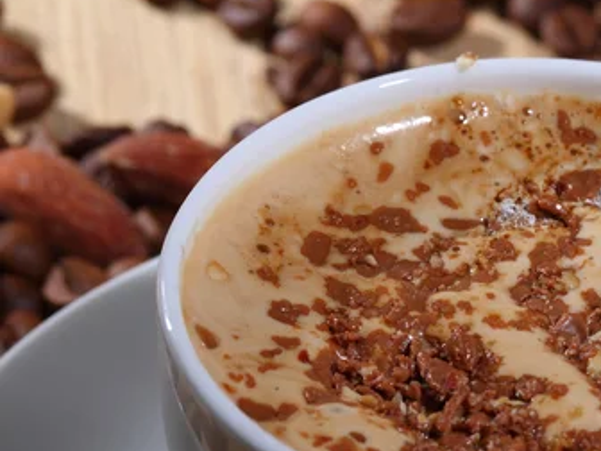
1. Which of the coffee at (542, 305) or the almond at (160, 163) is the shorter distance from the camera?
the coffee
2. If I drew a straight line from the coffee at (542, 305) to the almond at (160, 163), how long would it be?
88mm
